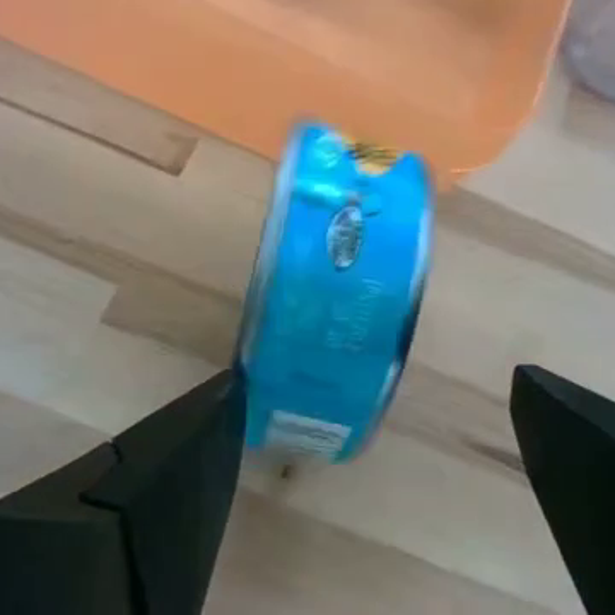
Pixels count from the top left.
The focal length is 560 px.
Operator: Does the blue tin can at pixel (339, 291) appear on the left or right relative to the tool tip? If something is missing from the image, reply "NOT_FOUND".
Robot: left
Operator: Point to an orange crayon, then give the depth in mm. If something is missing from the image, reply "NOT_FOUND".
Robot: NOT_FOUND
